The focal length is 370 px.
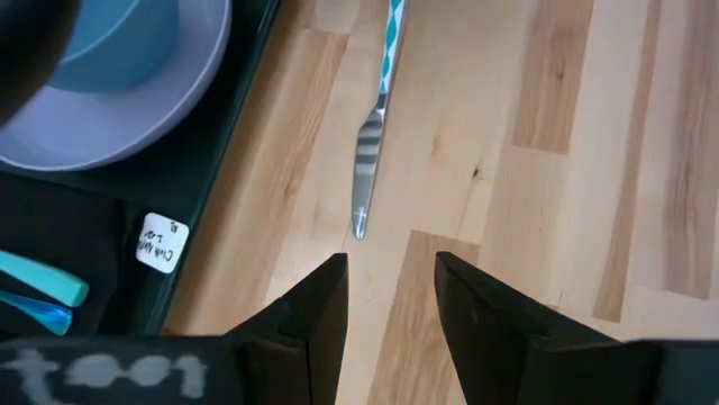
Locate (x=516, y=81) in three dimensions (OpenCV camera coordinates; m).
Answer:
(0.116, -0.094, 0.273)

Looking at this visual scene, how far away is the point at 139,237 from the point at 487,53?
304mm

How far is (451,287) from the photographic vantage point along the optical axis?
90mm

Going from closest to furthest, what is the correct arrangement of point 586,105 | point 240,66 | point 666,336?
point 666,336
point 586,105
point 240,66

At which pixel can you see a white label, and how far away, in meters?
(161, 243), 0.268 meters

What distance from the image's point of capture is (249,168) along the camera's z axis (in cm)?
29.1

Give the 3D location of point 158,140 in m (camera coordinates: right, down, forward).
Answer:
(-0.171, -0.055, 0.304)

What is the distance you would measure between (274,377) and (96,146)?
34.2cm

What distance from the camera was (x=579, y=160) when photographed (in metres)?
0.25

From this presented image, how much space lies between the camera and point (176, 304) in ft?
0.89

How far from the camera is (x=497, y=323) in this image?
6.9cm

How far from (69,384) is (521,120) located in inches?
11.13

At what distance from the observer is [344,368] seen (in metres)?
0.24

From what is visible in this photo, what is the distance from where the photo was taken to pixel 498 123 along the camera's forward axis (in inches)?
10.50

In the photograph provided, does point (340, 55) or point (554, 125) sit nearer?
point (554, 125)

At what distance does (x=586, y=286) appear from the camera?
0.23 m

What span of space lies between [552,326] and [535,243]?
19.7 cm

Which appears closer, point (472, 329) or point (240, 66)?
point (472, 329)
